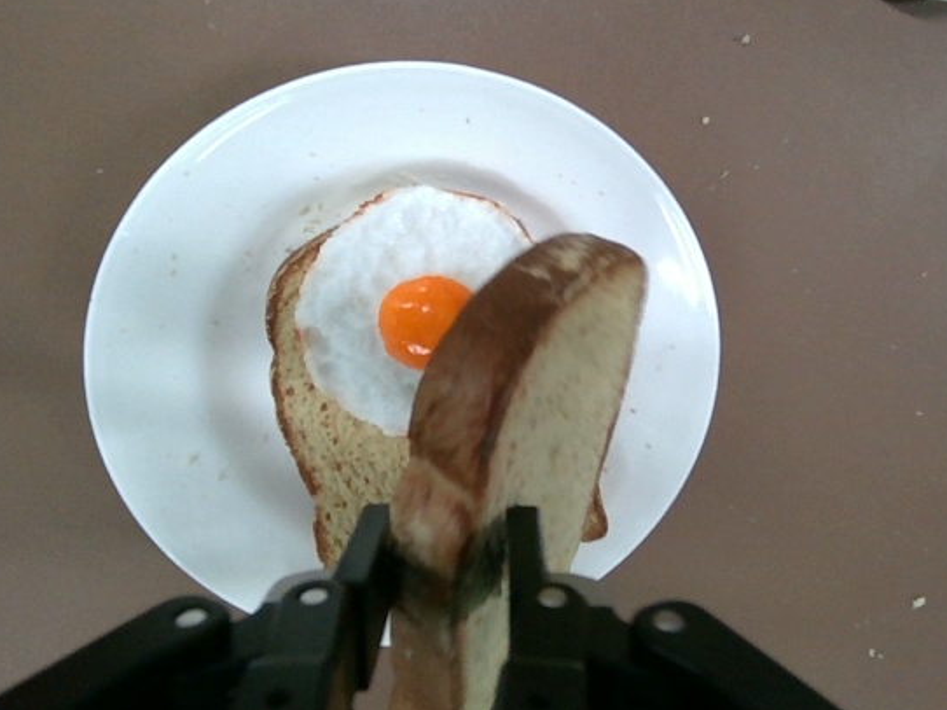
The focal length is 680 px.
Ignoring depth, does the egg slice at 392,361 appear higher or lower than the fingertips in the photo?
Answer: higher
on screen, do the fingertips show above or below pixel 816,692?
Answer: above
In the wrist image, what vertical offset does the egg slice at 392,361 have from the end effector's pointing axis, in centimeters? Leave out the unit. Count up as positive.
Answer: +3.0
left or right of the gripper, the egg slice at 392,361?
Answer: left
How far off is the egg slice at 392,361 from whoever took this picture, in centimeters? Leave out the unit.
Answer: 24.0
